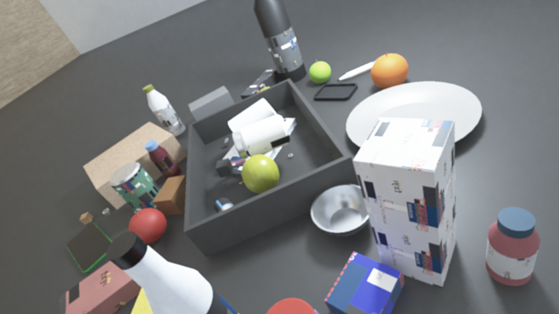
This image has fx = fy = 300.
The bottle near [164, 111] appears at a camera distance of 93 centimeters.
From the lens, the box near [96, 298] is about 51 centimeters away.
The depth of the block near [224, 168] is 64 centimeters.
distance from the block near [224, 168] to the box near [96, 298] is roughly 32 centimeters
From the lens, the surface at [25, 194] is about 106 centimeters away.
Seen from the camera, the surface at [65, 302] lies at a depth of 53 centimeters.
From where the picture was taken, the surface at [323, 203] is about 51 centimeters away.
